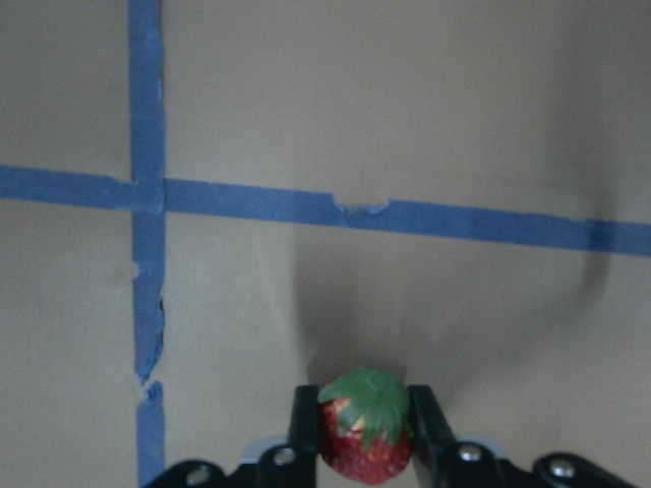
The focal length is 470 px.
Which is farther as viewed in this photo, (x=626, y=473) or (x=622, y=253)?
(x=626, y=473)

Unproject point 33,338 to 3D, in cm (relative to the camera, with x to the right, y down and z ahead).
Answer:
(-9.5, 3.0, 15.2)

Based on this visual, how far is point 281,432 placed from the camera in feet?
0.54

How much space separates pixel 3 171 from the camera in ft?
0.45

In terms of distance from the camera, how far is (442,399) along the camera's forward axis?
159 millimetres

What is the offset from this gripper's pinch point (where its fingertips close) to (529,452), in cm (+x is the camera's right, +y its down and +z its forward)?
(5.9, 1.5, 0.5)

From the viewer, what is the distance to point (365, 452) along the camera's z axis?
0.13 m

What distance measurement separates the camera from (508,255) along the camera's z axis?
0.14m

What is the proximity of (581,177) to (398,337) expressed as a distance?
73 mm

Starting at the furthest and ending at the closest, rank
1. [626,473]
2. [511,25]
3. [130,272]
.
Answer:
[626,473], [130,272], [511,25]

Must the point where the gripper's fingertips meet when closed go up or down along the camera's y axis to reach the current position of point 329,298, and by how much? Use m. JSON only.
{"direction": "up", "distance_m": 0.041}

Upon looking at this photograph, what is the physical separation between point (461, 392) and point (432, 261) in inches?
1.90

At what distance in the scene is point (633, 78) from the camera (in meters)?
0.13

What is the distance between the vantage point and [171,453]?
0.543 ft

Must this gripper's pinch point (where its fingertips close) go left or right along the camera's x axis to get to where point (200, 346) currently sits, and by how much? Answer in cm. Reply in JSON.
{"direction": "left", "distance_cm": 5.3}

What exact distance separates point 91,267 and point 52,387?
0.154 ft

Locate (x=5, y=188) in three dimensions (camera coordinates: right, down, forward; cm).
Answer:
(-9.5, -1.7, 13.8)

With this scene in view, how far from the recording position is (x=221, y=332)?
0.498ft

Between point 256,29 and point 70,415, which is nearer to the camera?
point 256,29

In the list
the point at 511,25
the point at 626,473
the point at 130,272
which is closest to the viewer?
the point at 511,25

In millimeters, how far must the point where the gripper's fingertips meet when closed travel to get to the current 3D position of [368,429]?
29

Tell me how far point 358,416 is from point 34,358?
4.24 inches

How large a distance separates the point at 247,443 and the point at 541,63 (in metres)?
0.15

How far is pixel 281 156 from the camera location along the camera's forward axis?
136mm

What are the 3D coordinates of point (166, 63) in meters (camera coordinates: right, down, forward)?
(-0.044, -0.050, 0.128)

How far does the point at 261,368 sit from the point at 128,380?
45 mm

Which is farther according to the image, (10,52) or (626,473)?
(626,473)
